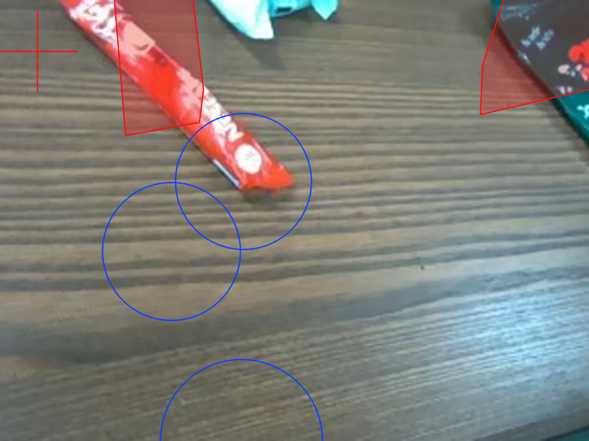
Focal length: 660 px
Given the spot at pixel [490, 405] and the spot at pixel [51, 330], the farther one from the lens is the spot at pixel [490, 405].
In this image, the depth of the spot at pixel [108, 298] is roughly 301 mm.
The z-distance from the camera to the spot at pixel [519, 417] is 338 mm.
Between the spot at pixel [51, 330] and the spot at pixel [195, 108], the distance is 127 mm.
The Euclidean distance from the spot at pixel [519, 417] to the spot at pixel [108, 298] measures 218 mm.
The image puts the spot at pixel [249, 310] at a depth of 318 mm.
